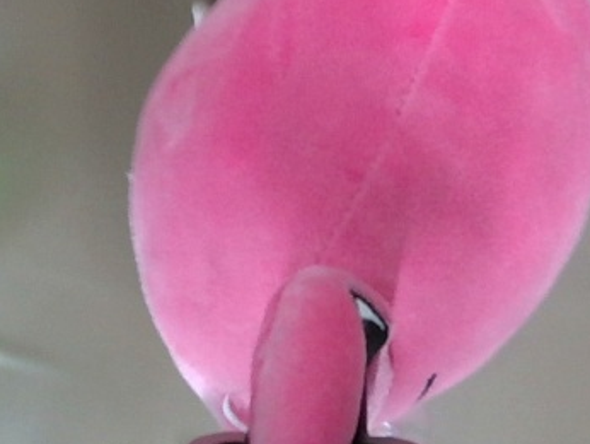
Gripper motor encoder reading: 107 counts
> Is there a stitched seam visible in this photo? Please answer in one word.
Yes
> How far does the camera sit from the surface at x=282, y=53?
Approx. 186 mm.
> From where this photo was taken, how far away is the surface at x=430, y=161?
Approx. 178 mm.
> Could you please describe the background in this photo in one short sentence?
The background is a plain, blurry greyish-beige surface.
> The pink toy located at x=381, y=154: less than 300 mm from camera?
Yes.
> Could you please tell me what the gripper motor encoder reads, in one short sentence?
The gripper motor encoder reads 107 counts.
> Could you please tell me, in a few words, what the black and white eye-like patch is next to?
The rounded pink protruding part
